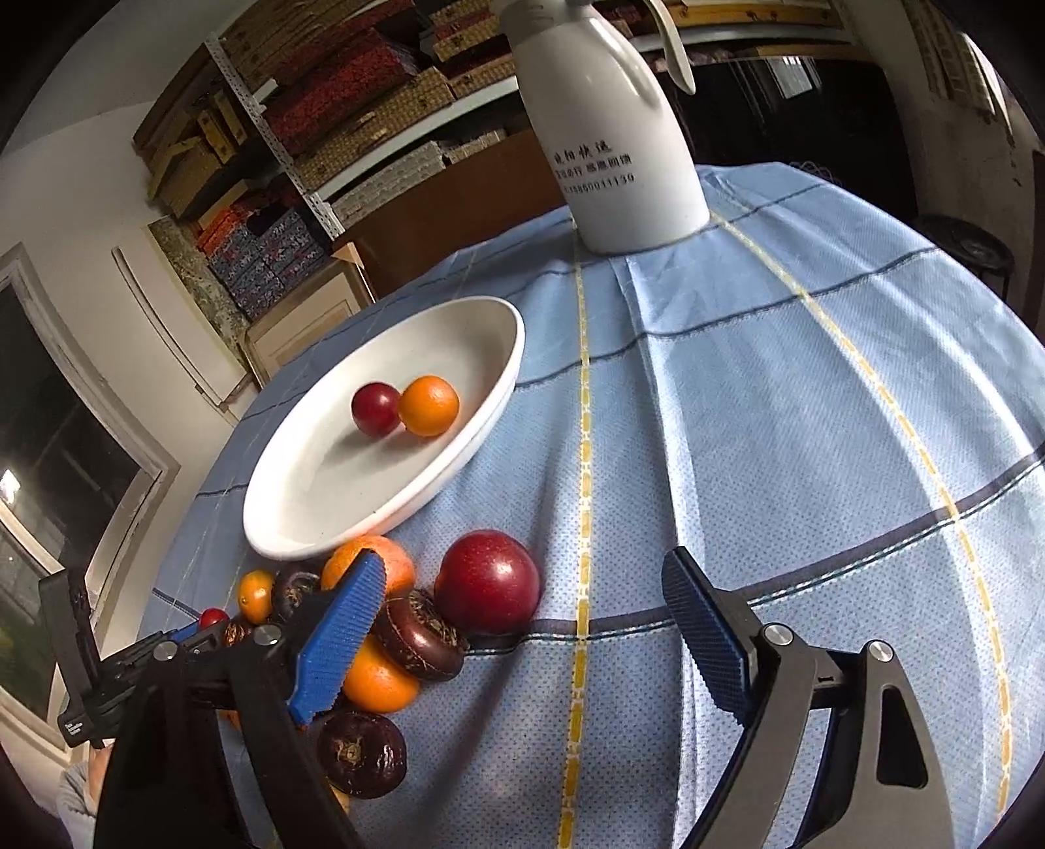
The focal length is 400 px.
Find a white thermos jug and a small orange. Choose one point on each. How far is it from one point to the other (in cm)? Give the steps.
White thermos jug: at (607, 130), depth ≈ 25.6 cm
Small orange: at (430, 405), depth ≈ 23.3 cm
Offset in the image plane ≈ 26.9 cm
Depth offset = 25.6 − 23.3 = 2.3 cm
Straight-line distance = √(offset in the image plane² + depth offset²) = √(26.9² + 2.3²) = 27.0 cm
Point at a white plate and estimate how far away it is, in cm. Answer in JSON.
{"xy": [328, 484], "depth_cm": 28.1}
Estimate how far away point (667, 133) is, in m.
0.259
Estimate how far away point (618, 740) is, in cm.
10.2
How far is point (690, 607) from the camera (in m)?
0.088
